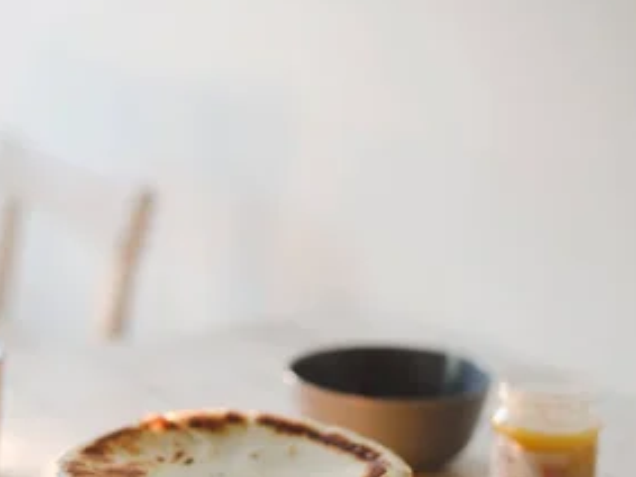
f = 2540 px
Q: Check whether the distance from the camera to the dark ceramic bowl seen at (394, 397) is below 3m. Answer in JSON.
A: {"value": true}
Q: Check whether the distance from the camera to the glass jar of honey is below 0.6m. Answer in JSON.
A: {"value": false}
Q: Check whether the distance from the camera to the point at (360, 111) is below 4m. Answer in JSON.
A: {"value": true}
